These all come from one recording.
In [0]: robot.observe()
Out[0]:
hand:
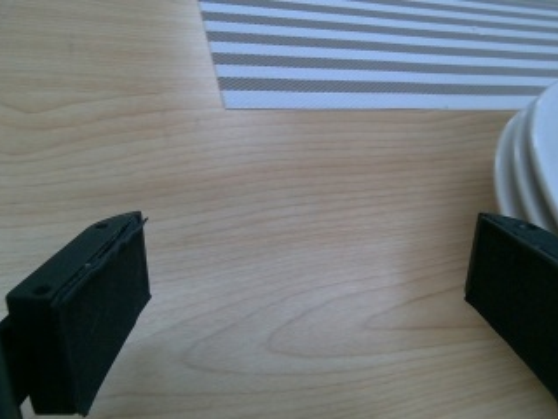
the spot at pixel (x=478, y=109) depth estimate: 9.9 inches.
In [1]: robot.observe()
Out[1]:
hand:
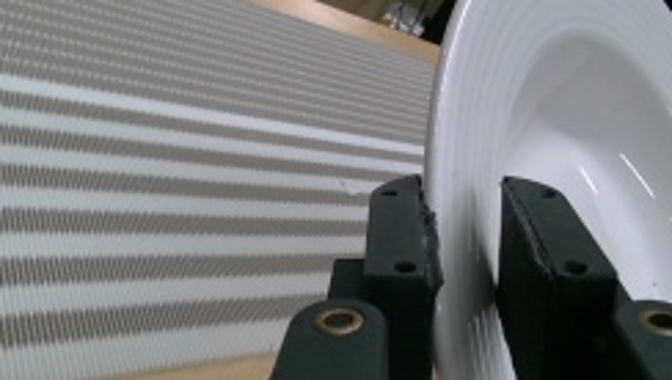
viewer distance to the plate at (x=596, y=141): 7.7 inches.
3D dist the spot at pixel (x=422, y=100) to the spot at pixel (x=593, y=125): 12.7 inches.
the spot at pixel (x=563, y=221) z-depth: 3.4 inches.
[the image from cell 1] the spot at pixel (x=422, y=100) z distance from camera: 20.1 inches.
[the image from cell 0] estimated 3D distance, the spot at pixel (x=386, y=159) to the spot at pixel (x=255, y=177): 2.9 inches.
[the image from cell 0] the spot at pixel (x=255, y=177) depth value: 6.8 inches.
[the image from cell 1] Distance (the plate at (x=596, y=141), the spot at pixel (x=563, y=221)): 4.9 inches.
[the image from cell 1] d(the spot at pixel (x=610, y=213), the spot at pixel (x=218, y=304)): 5.9 inches.
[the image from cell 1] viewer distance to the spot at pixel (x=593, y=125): 7.6 inches.
